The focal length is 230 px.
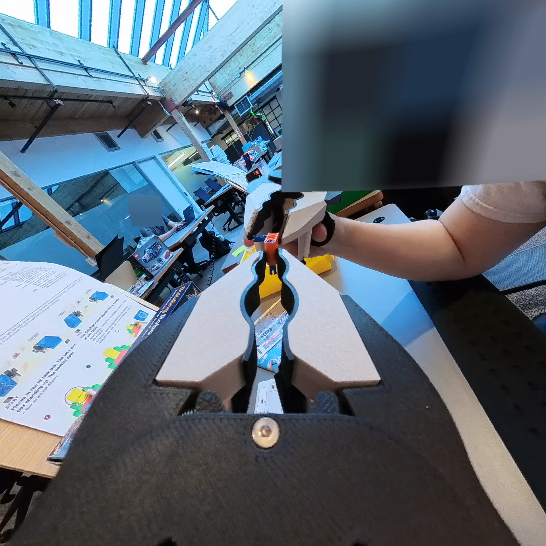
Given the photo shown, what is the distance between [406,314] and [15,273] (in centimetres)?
76.4

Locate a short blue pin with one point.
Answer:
[273,268]

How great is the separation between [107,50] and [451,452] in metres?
6.97

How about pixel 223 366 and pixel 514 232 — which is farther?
pixel 514 232

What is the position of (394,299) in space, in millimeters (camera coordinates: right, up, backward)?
(243, -53, -459)

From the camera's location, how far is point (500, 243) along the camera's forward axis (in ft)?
1.02

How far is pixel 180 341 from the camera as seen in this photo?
0.08 m

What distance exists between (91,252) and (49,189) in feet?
7.73

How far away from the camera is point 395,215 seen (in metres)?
0.68

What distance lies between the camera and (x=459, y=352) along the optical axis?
1.020ft

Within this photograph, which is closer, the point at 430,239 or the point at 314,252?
the point at 314,252

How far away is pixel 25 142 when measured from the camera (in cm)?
378.7

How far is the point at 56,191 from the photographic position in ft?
13.23

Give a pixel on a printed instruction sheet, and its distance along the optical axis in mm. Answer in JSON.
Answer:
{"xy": [59, 339], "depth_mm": 406}

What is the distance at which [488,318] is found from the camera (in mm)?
322

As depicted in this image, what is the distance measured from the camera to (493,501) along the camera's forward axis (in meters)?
0.22

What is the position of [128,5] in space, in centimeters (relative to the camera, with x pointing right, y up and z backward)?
(-275.3, 511.2, -437.8)

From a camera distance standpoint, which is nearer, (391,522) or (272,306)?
(391,522)

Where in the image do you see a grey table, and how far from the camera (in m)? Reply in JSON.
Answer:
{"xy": [372, 295], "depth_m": 0.496}

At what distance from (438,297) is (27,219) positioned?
5.06m
